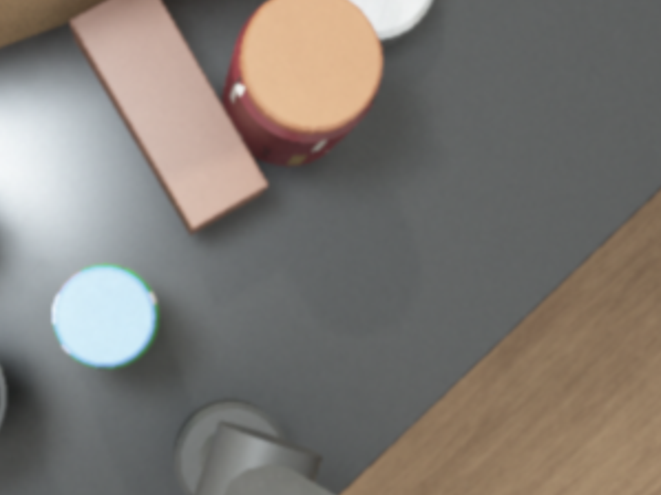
Is distance camera to the surface at 642,314 smaller than 300 cm?
yes
Would you say the surface at 284,458 lies more than 72 cm from where the camera is?
no
Range to the jar seen at 105,317?
approx. 59 cm
From where this photo was taken, how far away is the surface at 485,451?
approx. 138 cm
The surface at 80,275 and the surface at 458,102: how much farther off is the second one?
approx. 15 cm
